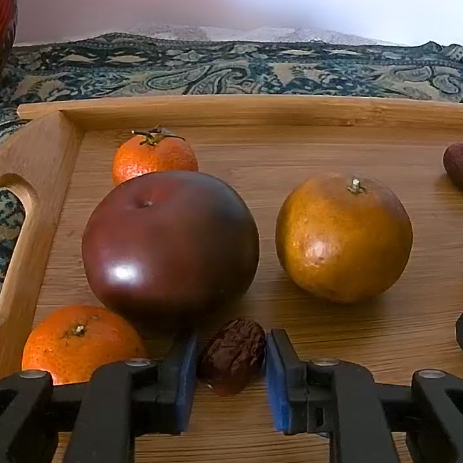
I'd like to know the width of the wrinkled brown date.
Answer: 0.027 m or so.
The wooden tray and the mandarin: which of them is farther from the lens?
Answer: The wooden tray is further.
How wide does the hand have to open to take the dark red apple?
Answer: Something like 0.064 m.
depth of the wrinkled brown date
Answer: Around 0.153 m.
